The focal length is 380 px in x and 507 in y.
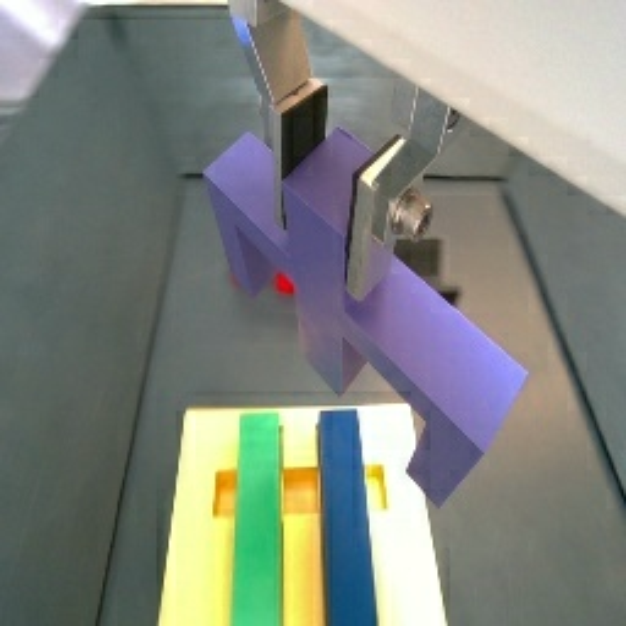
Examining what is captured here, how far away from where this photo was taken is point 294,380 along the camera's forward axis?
0.469 meters

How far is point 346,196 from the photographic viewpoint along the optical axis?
0.146m

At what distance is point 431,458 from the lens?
0.577 feet

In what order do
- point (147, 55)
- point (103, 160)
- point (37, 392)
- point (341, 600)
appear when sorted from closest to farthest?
point (341, 600) < point (37, 392) < point (103, 160) < point (147, 55)

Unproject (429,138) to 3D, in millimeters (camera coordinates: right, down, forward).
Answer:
(35, -38, 109)

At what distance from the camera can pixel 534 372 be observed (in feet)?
1.568

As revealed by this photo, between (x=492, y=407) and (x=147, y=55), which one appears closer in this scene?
(x=492, y=407)

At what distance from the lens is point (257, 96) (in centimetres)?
62.9

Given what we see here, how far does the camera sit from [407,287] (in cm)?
16.9

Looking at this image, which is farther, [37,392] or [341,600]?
[37,392]

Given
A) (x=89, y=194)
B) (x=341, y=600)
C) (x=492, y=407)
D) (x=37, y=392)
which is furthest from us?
(x=89, y=194)

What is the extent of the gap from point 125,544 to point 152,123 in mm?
477

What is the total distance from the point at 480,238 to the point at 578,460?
0.269m

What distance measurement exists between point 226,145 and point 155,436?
1.240ft

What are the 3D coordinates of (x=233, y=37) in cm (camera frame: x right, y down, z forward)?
(-11.8, -34.1, 62.2)

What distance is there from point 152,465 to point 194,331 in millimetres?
138

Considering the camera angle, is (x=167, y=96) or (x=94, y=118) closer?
(x=94, y=118)

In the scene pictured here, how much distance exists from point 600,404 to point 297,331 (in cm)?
36.6

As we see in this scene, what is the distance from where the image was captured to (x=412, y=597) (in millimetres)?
312

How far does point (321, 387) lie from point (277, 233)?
0.294 meters

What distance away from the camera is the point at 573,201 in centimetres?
56.6

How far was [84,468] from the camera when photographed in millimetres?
370

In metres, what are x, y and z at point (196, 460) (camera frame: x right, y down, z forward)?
(-0.103, 0.104, 0.363)
